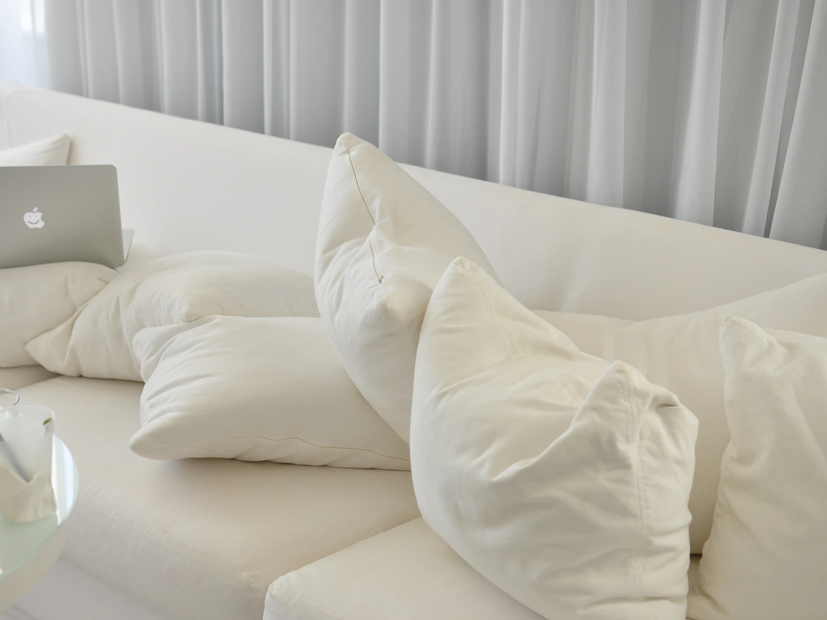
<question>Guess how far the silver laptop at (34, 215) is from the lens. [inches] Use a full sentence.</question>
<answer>The silver laptop at (34, 215) has a depth from the camera of 101.4 inches.</answer>
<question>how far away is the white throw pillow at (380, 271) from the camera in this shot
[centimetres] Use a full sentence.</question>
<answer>The depth of the white throw pillow at (380, 271) is 197.0 centimetres.</answer>
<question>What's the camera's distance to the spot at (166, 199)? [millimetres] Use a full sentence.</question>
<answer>The spot at (166, 199) sits 2958 millimetres from the camera.</answer>
